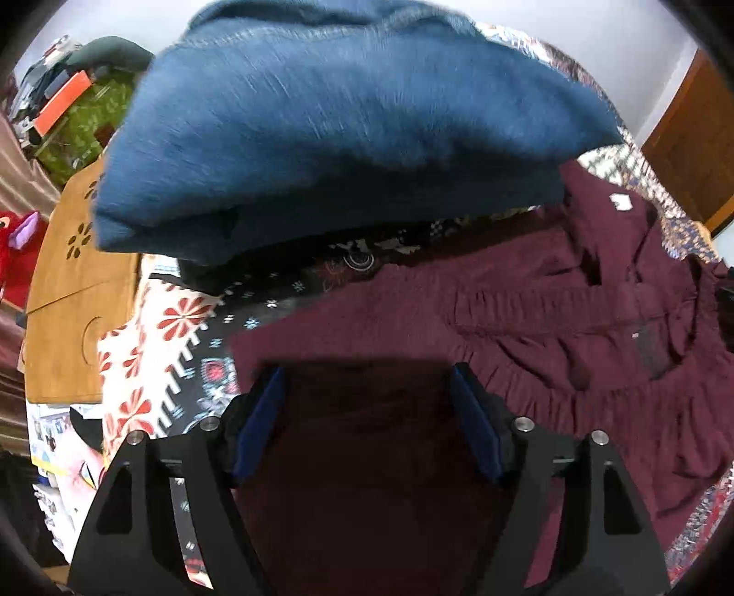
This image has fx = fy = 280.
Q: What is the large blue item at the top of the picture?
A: Folded denim clothing
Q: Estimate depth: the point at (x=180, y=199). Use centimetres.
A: 6.5
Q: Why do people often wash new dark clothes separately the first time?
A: The dye can run and stain lighter clothes.
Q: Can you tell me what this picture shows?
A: A two-fingered gripper is held over a maroon garment lying on patterned fabric, with folded blue denim behind it and assorted household items off to the left.
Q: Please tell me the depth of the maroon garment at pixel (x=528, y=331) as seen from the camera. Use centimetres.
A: 12.6
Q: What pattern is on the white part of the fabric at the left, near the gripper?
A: It has red flower-like shapes with separate petals.
